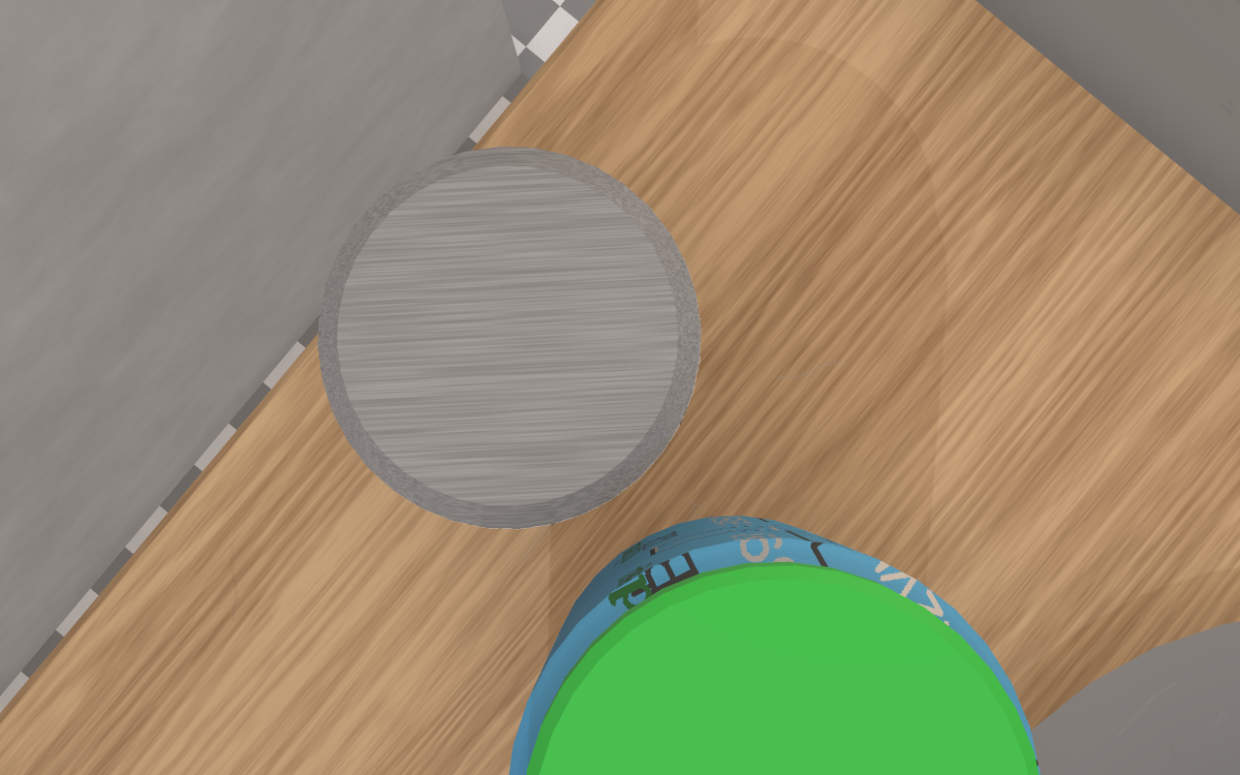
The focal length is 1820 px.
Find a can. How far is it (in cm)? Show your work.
Pixel: (509, 337)
Endpoints: (367, 210), (650, 464)
Apparent size = √((650 - 367)² + (464 - 210)²) = 380 px
True size ≈ 6.5 cm
Depth = focal length · true size / apparent size = 1820 · 6.5 / 380 = 31.1 cm
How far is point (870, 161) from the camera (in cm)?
43.2
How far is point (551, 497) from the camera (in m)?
0.307
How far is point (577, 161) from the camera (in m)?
0.314
